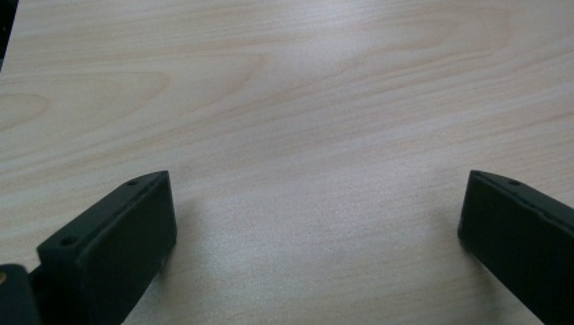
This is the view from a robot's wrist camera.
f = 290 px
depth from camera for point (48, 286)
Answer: Depth: 52 millimetres.
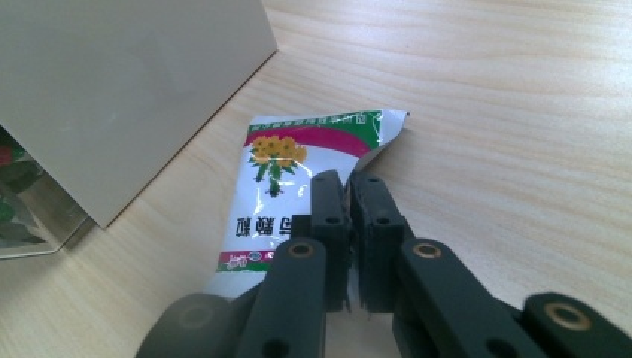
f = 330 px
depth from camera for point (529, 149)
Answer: Depth: 118 millimetres.
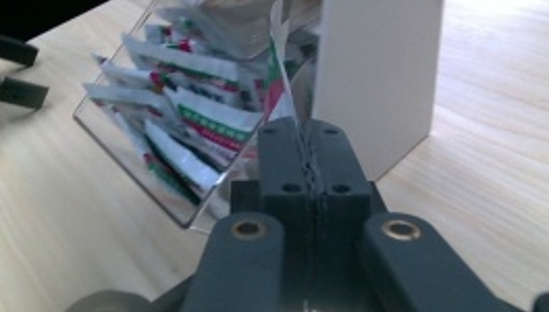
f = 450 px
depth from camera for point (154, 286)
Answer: Depth: 268 millimetres.
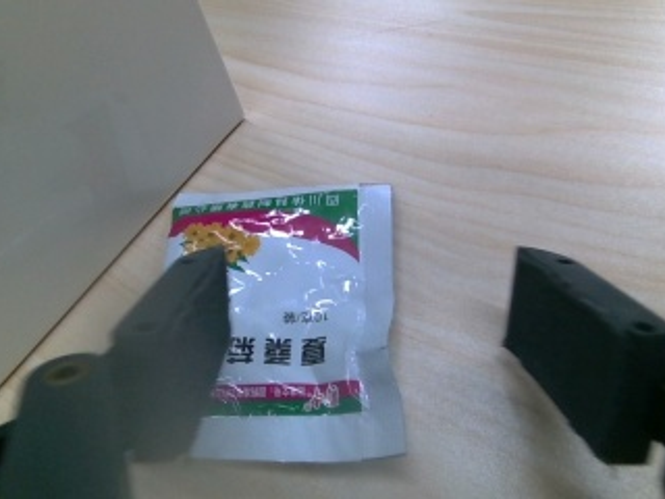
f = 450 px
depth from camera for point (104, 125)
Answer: Depth: 125 millimetres.
